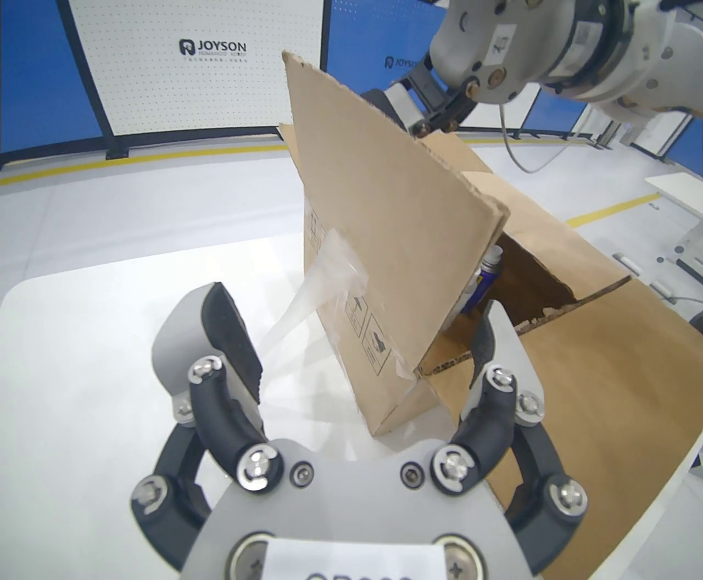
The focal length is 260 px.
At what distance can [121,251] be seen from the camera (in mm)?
1116

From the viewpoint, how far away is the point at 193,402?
0.07m

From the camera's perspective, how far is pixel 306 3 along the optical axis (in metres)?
1.57

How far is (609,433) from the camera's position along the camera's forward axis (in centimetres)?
15.8

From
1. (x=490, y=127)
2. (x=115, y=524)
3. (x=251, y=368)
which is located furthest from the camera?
(x=490, y=127)

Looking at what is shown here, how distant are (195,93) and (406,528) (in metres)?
2.38

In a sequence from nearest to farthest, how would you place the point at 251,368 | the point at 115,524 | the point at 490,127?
the point at 251,368 < the point at 115,524 < the point at 490,127

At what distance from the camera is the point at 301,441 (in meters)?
0.27

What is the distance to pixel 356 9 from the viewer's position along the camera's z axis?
1.71 metres

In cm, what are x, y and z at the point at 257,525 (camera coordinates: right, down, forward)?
(-2.2, 5.0, 5.3)

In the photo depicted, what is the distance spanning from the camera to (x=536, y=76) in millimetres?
140

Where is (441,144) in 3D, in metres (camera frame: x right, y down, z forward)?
(0.136, -0.238, 0.423)

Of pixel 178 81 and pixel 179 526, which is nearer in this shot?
pixel 179 526

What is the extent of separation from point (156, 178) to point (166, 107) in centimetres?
53.6

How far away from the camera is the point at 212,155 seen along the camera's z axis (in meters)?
1.81

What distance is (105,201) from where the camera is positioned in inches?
52.35

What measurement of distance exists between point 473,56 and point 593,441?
235 millimetres

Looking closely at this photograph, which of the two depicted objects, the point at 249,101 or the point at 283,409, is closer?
the point at 283,409

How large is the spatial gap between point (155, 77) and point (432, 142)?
2053 millimetres

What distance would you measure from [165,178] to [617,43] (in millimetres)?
2023

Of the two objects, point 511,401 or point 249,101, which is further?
point 249,101

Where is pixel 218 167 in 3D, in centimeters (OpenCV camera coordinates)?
(-93.9, -82.8, 172.2)

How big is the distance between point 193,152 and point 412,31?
6.333ft
